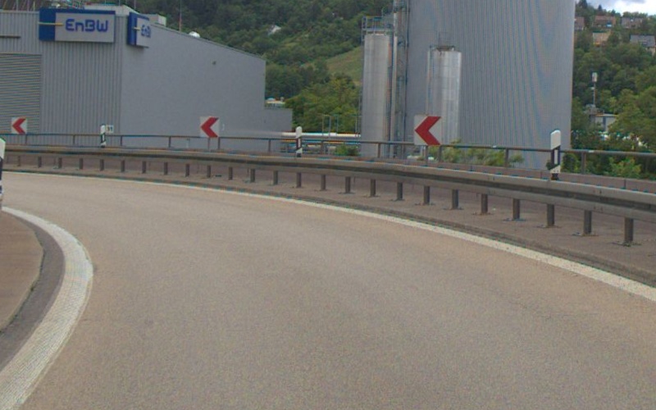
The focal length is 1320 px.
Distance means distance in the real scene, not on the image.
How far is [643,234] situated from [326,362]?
914cm

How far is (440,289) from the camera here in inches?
497

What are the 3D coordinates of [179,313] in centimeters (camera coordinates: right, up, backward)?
(-126, -88, -1144)

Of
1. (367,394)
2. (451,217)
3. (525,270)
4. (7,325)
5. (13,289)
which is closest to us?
(367,394)

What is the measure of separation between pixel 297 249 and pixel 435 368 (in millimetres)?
8620

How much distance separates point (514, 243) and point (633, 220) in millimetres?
1806

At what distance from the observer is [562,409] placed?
732cm

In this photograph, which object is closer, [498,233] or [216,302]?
[216,302]

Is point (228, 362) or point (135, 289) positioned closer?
point (228, 362)

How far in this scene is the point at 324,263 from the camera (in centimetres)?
1535

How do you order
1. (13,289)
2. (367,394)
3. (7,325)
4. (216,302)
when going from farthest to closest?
1. (13,289)
2. (216,302)
3. (7,325)
4. (367,394)

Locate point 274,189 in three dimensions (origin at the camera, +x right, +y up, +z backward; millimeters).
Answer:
(-1197, 351, -30103)

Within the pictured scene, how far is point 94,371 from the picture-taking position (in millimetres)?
8790

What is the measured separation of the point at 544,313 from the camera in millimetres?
10862

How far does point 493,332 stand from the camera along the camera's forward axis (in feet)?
33.0

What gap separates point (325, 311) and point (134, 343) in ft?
6.72

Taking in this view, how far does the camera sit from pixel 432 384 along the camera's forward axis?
8058 millimetres

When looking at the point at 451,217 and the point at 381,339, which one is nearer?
the point at 381,339

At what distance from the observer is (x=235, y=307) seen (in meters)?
11.8

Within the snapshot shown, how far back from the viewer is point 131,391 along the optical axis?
8118 mm

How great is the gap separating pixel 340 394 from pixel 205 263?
7.94 m

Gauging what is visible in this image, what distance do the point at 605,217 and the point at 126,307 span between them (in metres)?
9.30

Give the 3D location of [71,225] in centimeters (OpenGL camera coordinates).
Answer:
(-422, -32, -2222)
